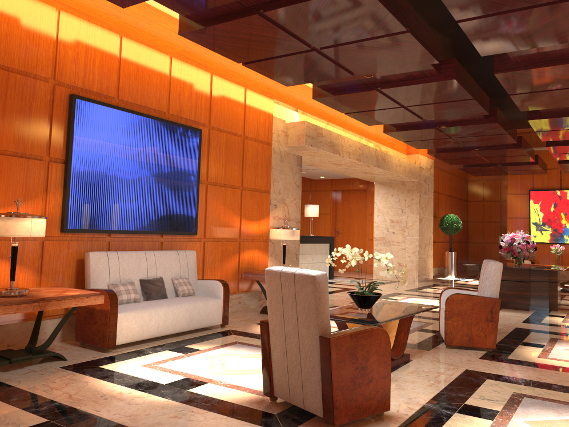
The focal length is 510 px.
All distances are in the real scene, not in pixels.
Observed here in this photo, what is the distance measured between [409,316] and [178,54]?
440 centimetres

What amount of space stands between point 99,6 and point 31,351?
372 centimetres

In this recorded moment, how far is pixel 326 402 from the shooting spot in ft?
10.3

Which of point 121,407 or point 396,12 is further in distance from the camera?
point 396,12

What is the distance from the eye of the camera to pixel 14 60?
4.79 metres

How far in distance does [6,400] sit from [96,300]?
1206 millimetres

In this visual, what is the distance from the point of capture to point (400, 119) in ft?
29.3

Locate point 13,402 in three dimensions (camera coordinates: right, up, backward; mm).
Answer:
(-1824, -1273, -3465)

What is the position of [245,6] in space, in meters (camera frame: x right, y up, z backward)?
(-0.38, 2.01, -4.82)

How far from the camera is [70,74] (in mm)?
5291

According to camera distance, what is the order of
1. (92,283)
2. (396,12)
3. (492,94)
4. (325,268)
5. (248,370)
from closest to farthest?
(248,370), (396,12), (92,283), (492,94), (325,268)

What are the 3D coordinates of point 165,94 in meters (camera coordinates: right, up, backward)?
(-1.53, 1.53, -6.42)

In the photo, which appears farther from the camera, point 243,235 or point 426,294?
point 426,294

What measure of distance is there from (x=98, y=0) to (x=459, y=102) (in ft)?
17.3

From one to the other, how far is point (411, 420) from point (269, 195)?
213 inches

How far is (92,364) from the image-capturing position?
14.6 feet

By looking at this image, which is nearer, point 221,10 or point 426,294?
point 221,10

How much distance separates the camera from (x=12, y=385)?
383 cm

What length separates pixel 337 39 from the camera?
17.5 feet

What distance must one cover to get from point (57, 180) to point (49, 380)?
2.11 m

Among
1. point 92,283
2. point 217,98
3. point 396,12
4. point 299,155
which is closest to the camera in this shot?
point 396,12

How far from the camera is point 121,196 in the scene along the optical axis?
19.1 feet

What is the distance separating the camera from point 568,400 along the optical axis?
12.9ft
